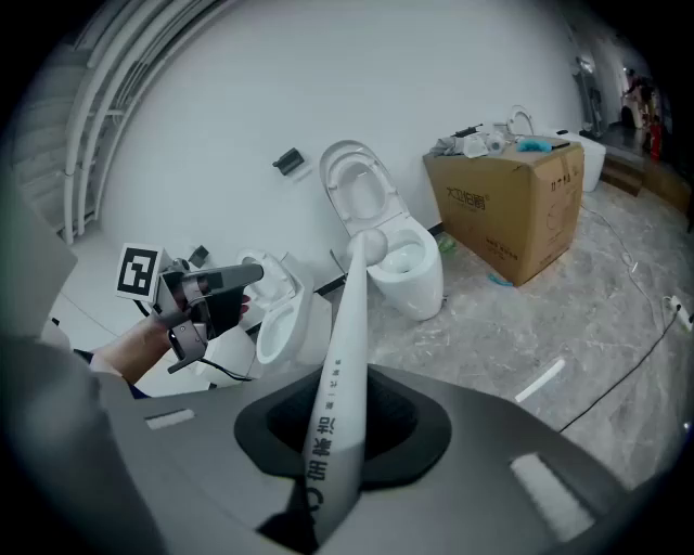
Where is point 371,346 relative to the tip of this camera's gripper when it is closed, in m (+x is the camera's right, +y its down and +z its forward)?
(0.160, 0.347, 0.856)

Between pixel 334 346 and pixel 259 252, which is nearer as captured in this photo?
pixel 334 346

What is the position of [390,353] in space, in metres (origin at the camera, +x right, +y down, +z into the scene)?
(0.250, 0.409, 0.862)

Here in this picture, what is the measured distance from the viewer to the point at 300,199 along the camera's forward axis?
42.72 inches

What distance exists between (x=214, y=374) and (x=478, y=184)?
7.486 ft

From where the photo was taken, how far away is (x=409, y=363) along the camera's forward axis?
77.0 centimetres

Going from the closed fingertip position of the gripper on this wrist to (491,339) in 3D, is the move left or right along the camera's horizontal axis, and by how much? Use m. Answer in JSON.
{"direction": "right", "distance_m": 0.699}

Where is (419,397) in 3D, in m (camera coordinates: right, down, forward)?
(0.032, 0.052, 0.061)

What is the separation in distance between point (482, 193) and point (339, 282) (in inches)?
49.45

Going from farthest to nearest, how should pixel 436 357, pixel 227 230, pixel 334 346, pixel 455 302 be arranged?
pixel 227 230 → pixel 455 302 → pixel 436 357 → pixel 334 346

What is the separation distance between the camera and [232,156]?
84.1 cm

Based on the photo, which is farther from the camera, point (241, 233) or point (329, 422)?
point (241, 233)

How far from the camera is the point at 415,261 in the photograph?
36.48 inches

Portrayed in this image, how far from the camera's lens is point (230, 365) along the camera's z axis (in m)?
1.244

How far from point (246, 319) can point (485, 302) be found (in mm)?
2071

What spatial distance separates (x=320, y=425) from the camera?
0.066 m

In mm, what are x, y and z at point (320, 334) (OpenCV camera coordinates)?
(-181, 374, 1115)

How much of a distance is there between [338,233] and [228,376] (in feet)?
5.209

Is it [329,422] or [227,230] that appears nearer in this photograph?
[329,422]

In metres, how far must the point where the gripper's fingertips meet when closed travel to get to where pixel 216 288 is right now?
0.176

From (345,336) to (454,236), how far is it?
1.420 m

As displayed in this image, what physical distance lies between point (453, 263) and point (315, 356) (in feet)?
3.735

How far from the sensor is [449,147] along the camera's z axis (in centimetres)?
66.7

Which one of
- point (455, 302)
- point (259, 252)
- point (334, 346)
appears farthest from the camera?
point (259, 252)

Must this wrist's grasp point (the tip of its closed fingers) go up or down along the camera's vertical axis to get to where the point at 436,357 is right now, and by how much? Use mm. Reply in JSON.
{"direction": "down", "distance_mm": 326}

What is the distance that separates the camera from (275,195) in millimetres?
1044

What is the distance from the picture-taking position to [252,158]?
0.875 meters
